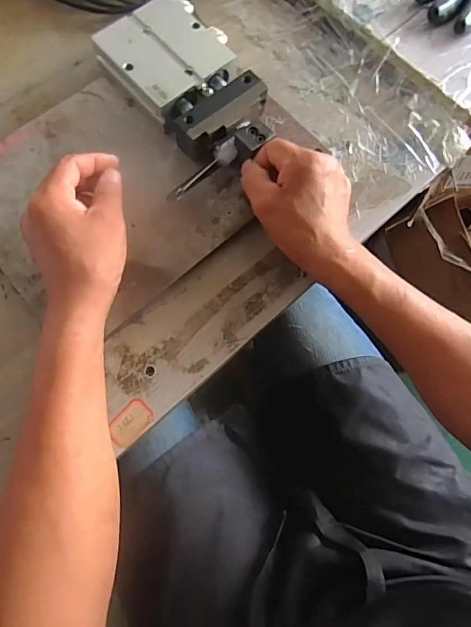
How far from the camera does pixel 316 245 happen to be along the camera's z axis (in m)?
0.355

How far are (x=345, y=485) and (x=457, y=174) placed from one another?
1.894 feet

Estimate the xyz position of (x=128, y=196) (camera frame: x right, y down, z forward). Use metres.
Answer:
(-0.101, -0.112, 0.411)

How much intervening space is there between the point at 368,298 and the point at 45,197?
26.4 cm

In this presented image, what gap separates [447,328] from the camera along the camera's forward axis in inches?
13.84

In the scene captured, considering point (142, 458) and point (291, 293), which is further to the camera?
point (142, 458)

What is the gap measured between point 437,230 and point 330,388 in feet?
1.766

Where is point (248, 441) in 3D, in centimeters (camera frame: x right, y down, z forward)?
(1.5, 14.9, 53.6)

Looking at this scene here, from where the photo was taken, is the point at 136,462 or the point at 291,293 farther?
the point at 136,462

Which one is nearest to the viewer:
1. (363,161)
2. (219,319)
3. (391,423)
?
(219,319)

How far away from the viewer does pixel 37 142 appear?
42.5 cm

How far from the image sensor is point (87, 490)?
0.318 metres

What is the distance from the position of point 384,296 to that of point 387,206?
0.126 m

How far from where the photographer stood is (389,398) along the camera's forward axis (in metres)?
0.502

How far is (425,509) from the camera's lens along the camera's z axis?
0.469 meters

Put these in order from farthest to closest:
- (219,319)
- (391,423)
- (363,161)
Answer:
(391,423), (363,161), (219,319)

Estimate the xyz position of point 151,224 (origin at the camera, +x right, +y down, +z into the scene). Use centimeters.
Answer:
(-7.8, -8.3, 40.5)

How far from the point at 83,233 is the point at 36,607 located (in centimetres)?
24.4

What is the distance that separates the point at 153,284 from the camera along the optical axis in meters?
0.392

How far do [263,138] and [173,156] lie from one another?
0.311ft

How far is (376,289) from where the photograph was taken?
13.98 inches

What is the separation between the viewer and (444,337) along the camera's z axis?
34.9 cm

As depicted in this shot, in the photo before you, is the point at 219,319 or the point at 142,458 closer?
the point at 219,319
